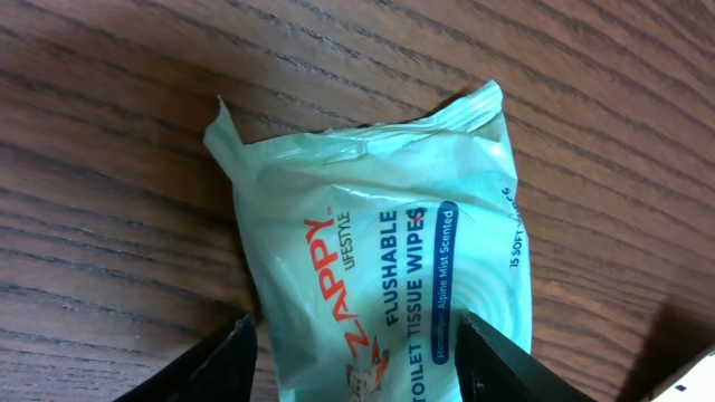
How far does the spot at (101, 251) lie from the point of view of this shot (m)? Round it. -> 0.08 meters
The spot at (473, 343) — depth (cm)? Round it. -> 8 centimeters
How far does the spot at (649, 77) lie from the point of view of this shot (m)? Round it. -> 0.14 meters
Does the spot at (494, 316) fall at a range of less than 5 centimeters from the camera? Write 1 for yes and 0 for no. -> 0
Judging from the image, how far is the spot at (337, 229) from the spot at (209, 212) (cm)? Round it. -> 3 centimeters
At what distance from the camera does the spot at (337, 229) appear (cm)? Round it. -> 9 centimeters
